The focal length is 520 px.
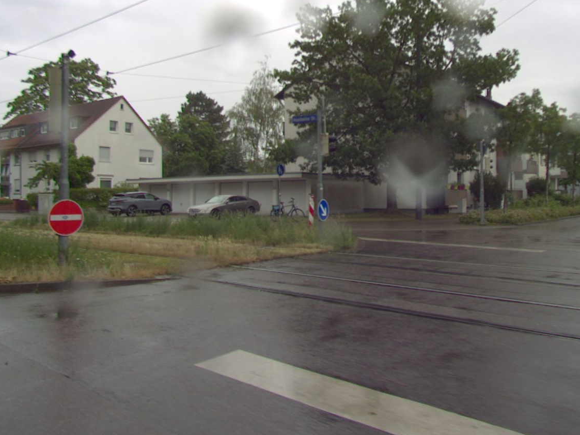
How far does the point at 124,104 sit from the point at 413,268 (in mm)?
47509

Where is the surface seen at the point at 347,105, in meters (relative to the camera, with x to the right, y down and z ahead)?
(2.91, -5.39, 25.17)

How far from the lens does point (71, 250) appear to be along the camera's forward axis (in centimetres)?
1432

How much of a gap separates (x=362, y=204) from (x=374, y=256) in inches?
921

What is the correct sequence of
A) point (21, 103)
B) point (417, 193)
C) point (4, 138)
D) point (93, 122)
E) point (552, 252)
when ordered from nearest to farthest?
point (552, 252)
point (417, 193)
point (93, 122)
point (4, 138)
point (21, 103)

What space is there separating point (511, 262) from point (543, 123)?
26850mm

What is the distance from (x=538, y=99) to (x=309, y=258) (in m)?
18.3

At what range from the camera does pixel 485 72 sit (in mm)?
22896

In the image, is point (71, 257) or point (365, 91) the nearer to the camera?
point (71, 257)

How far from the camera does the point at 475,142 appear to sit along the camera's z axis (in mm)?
25295

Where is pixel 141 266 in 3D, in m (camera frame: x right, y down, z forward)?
(-2.86, 0.91, 10.36)

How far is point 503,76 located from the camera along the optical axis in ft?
75.3

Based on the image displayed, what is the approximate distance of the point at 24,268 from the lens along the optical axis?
9080 millimetres

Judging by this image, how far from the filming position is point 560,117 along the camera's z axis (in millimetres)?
31243

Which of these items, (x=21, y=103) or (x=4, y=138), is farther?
(x=21, y=103)

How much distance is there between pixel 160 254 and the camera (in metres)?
12.6

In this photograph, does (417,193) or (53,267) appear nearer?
(53,267)

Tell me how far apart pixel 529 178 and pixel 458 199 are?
23.5 m

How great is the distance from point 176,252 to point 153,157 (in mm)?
43160

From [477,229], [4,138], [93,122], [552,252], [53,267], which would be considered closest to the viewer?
[53,267]

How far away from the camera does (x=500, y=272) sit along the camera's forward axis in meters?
9.14

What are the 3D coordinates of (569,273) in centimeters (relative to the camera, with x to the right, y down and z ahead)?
(499, 98, 891)

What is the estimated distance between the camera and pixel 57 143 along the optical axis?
49.4 m
